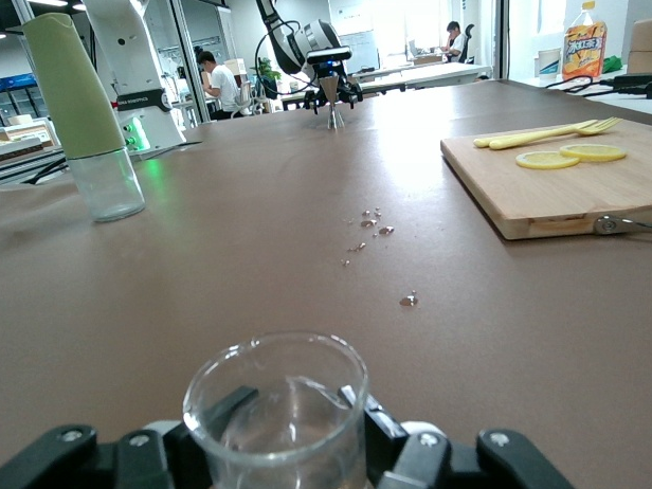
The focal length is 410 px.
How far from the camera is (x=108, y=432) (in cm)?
18.7

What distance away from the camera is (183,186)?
2.131 ft

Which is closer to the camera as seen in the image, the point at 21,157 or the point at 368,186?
the point at 368,186

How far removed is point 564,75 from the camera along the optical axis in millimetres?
1200

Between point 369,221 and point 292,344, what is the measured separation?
23.3cm

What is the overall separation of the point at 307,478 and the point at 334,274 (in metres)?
0.19

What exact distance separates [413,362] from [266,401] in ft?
0.26

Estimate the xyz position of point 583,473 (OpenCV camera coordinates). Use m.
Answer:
(0.087, 0.077, 0.135)

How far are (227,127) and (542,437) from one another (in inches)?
54.61

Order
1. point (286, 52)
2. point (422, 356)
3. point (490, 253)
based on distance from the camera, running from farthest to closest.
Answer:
point (286, 52), point (490, 253), point (422, 356)

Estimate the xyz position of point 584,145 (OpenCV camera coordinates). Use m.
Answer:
(0.275, -0.105, 0.429)

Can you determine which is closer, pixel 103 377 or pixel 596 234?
pixel 103 377

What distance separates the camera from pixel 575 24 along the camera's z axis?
1149mm

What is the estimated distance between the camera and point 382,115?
1.05 m

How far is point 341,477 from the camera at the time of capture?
0.12m

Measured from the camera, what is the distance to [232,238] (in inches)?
15.65

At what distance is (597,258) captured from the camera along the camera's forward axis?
26.0 centimetres

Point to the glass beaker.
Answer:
[277, 418]
